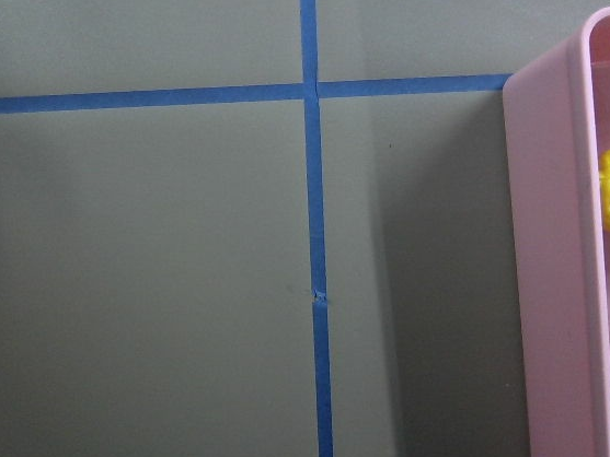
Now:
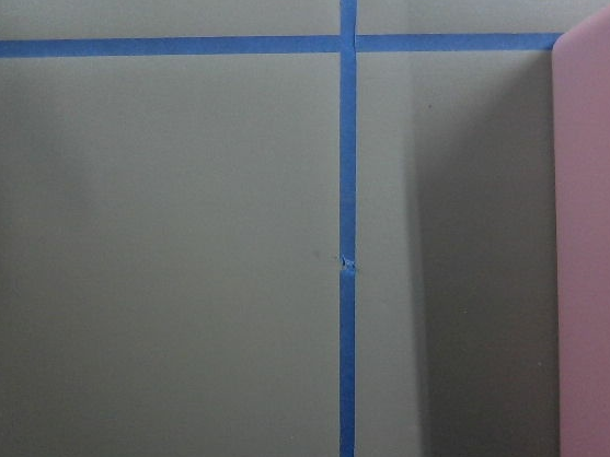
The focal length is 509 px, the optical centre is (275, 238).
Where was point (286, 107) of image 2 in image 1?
[255, 151]
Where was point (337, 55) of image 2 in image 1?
[302, 101]
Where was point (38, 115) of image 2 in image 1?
[24, 166]
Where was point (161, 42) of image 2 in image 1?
[136, 95]
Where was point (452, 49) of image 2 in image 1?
[409, 92]
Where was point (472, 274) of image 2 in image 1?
[438, 302]
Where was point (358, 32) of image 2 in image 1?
[320, 79]
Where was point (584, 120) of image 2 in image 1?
[531, 157]
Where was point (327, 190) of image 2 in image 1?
[297, 227]
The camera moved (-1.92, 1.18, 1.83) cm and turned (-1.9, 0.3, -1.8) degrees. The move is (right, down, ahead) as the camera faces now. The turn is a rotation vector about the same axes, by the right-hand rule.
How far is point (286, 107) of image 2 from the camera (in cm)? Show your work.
Match in image 1: (255, 151)
Lens distortion: small
Without the rotation = (255, 151) rotated by (1.9, -0.3, 1.8) degrees = (255, 133)
Shift in x = 255 - 286 = -31 px
Pixels from centre = 255 - 275 = -20 px
Depth = (focal length * move right - pixels from centre * move ahead) / shift = (509 * (-1.92) - (-20) * 1.83) / (-31) = (-977.28 - (-36.6)) / (-31) = -940.68 / (-31) = 30.3 cm
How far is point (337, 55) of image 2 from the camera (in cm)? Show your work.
Match in image 1: (302, 101)
Lens distortion: small
Without the rotation = (302, 101) rotated by (1.9, -0.3, 1.8) degrees = (304, 84)
Shift in x = 304 - 337 = -33 px
Pixels from centre = 304 - 275 = 29 px
Depth = (focal length * move right - pixels from centre * move ahead) / shift = (509 * (-1.92) - 29 * 1.83) / (-33) = (-977.28 - 53.07) / (-33) = -1030.35 / (-33) = 31.2 cm
